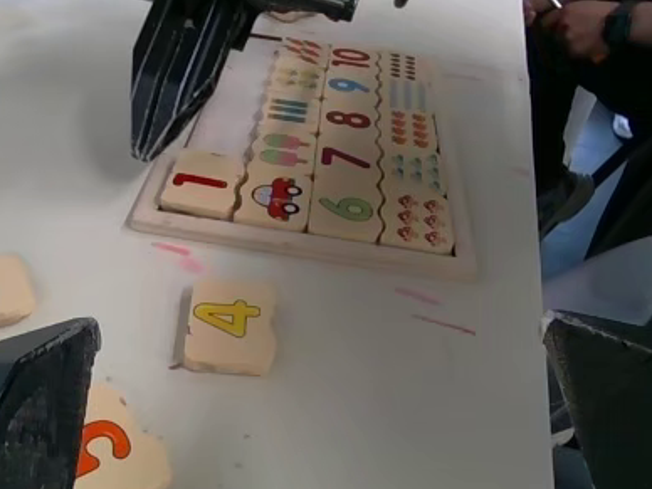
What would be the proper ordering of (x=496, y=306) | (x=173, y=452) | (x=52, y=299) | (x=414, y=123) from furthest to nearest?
(x=414, y=123) → (x=496, y=306) → (x=52, y=299) → (x=173, y=452)

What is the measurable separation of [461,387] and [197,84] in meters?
0.148

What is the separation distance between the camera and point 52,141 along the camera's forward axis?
0.277m

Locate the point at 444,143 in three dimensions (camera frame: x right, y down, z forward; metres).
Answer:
(0.056, -0.048, 0.322)

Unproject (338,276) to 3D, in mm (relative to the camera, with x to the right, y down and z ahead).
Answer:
(4, 12, 241)

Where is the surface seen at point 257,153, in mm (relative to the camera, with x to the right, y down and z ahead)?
(-29, -39, 285)

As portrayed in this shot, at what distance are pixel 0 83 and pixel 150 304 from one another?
17.0cm

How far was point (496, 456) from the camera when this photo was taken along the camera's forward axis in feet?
0.626

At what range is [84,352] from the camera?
0.299 ft

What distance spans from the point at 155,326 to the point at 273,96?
0.160 m

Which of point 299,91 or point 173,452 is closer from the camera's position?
point 173,452

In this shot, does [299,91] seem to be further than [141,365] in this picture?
Yes

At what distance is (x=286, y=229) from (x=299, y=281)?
0.079 ft

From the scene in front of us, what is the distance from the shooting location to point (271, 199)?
10.25 inches

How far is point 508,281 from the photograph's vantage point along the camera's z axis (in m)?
0.253

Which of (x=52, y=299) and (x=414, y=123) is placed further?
(x=414, y=123)

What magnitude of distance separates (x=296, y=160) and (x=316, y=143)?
0.058ft

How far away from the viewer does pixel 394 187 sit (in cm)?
28.1

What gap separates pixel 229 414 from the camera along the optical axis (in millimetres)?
185

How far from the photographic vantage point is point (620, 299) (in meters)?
0.465

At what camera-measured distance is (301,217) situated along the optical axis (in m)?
0.253

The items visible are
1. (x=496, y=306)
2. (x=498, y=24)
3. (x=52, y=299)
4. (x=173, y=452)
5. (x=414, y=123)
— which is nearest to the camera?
(x=173, y=452)

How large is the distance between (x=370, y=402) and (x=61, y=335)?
0.421ft
